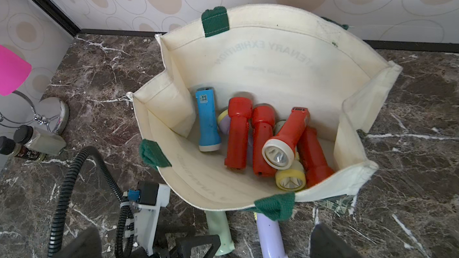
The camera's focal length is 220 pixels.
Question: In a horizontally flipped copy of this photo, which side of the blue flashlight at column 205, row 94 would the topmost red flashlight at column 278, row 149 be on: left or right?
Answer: left

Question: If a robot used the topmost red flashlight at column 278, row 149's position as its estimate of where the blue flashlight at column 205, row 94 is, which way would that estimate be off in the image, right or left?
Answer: right

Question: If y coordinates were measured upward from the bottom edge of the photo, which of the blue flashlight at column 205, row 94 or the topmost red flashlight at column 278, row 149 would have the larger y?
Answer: the blue flashlight

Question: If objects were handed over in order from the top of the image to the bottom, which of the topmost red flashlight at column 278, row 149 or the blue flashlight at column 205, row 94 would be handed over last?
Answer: the topmost red flashlight

